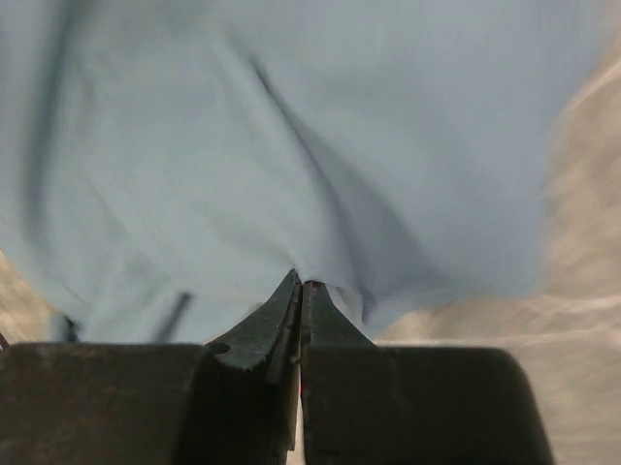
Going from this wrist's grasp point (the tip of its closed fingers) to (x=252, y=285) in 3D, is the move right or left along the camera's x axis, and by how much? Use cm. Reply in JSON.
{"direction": "left", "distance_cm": 3.9}

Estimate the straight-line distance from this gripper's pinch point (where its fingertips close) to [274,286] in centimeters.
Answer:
11.4

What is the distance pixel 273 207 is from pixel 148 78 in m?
0.12

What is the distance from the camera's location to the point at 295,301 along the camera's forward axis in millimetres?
107

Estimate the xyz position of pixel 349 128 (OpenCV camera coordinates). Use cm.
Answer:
(1.9, -6.1, 22.8)

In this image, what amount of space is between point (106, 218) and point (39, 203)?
57mm

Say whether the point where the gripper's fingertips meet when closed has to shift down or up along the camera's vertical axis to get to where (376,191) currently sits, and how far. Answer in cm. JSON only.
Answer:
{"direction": "up", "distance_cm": 4.2}

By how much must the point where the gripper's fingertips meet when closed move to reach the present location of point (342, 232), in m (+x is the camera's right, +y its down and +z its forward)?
(0.021, -0.017, 0.092)

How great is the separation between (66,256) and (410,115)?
27.1cm

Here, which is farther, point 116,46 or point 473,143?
point 116,46

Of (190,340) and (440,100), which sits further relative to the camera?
(190,340)

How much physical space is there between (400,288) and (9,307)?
1.040ft

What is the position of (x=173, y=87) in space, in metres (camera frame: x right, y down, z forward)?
(-0.095, -0.094, 0.247)

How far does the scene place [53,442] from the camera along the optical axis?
29mm

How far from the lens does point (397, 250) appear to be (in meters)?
0.24

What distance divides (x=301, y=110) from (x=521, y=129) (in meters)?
0.13

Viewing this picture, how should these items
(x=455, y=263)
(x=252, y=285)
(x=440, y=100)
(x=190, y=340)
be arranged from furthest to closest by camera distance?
(x=190, y=340)
(x=252, y=285)
(x=455, y=263)
(x=440, y=100)

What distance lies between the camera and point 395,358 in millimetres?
33

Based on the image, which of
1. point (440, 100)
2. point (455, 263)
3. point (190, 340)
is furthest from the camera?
point (190, 340)

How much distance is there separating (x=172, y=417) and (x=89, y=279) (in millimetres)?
308

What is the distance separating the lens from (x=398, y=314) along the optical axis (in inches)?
10.04

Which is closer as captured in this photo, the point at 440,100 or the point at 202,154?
the point at 440,100

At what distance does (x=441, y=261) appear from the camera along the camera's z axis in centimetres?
23.6

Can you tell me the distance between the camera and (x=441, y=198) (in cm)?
22.4

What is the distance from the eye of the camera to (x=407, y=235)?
23.6cm

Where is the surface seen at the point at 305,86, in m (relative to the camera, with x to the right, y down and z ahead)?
(-0.008, -0.087, 0.229)

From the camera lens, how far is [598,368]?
0.25 m
